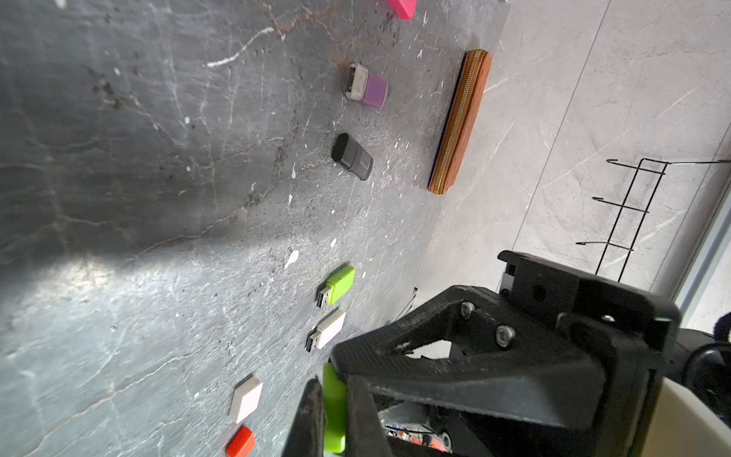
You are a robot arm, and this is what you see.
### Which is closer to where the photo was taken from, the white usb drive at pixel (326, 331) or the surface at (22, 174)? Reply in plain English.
the surface at (22, 174)

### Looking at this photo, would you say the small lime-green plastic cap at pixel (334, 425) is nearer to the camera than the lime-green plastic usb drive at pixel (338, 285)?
yes

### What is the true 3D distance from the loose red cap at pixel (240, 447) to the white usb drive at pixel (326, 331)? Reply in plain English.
I'd say 9.8 centimeters.

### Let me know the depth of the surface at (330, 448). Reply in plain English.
8.3 centimeters, roughly.

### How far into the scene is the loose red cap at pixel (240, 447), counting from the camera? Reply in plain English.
The depth is 18.2 centimeters.

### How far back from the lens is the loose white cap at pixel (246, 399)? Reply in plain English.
It's 16.9 centimeters away.

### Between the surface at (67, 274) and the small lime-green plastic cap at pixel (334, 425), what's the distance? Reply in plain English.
8.0 centimeters or so.

